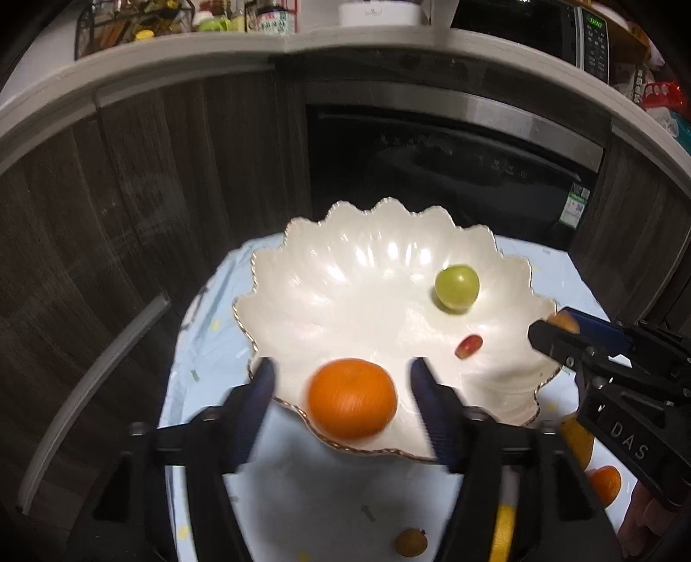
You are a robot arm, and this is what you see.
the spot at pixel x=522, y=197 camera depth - 38.0 centimeters.
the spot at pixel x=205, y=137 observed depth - 33.1 centimeters.
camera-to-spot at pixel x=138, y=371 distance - 34.5 centimeters.
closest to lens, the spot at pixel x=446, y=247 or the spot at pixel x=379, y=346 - The spot at pixel x=379, y=346.
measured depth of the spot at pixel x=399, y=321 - 26.0 centimeters.
